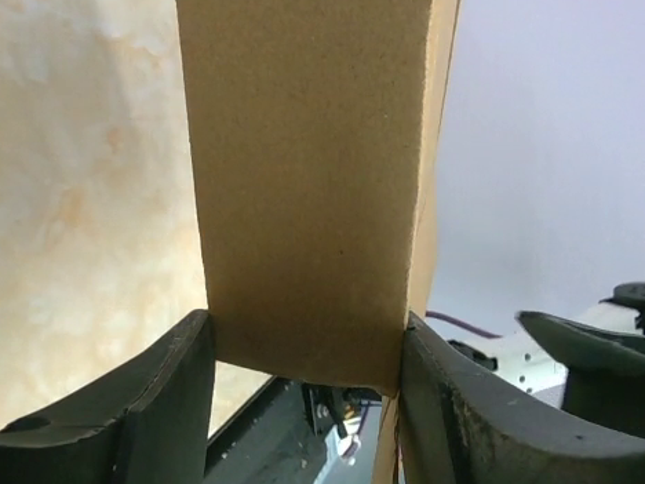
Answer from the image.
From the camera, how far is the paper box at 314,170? About 114 millimeters.
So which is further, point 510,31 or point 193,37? Point 510,31.
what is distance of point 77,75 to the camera About 265 millimeters.
